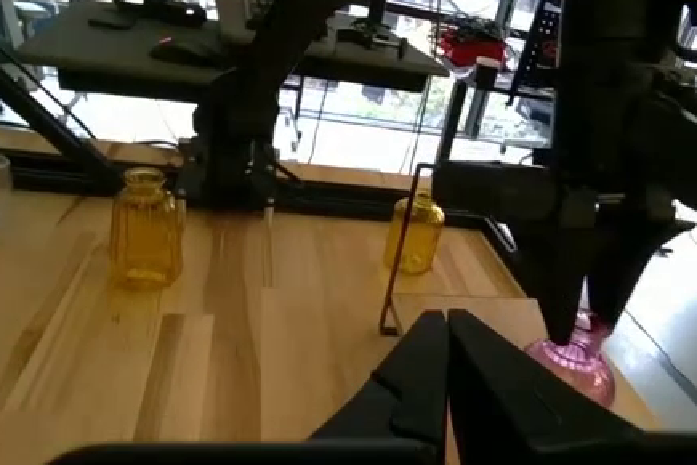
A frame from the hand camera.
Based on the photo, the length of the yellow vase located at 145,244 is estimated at 11.4 centimetres.
